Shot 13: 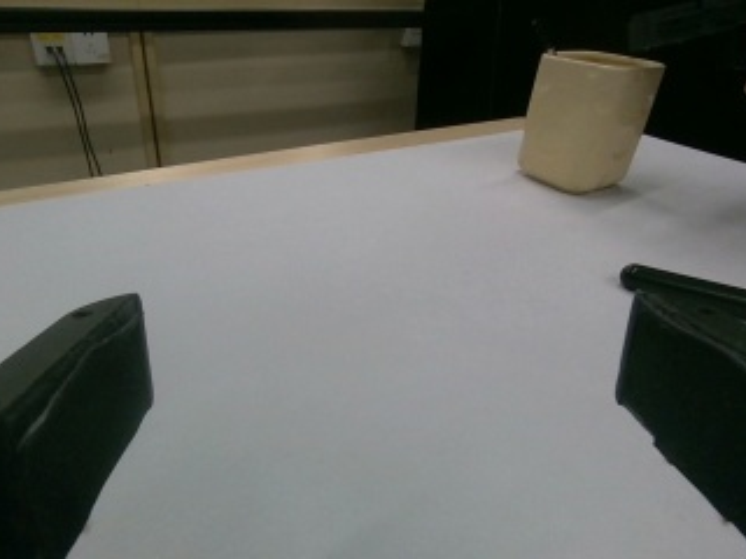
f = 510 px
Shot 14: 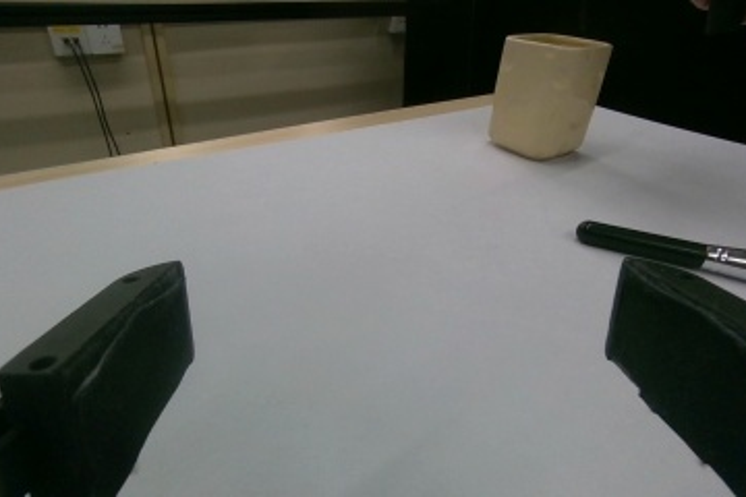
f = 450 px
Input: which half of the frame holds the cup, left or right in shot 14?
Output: right
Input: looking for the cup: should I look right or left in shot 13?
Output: right
